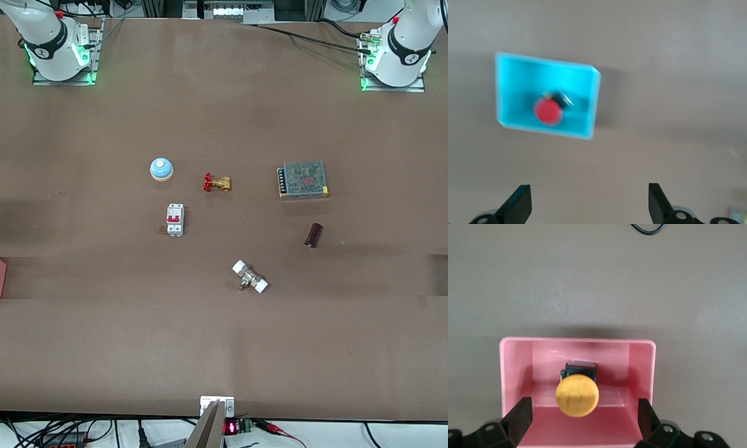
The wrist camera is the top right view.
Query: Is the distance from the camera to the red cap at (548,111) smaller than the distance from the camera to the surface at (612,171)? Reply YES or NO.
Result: YES
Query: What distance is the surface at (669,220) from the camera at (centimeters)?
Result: That's 10.0cm.
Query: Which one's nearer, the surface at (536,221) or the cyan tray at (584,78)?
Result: The cyan tray at (584,78) sits closer.
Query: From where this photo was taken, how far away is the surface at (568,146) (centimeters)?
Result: 39.2cm or so.
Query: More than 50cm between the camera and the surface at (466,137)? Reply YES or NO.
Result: NO
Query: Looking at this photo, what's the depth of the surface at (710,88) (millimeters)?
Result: Somewhere near 344mm.
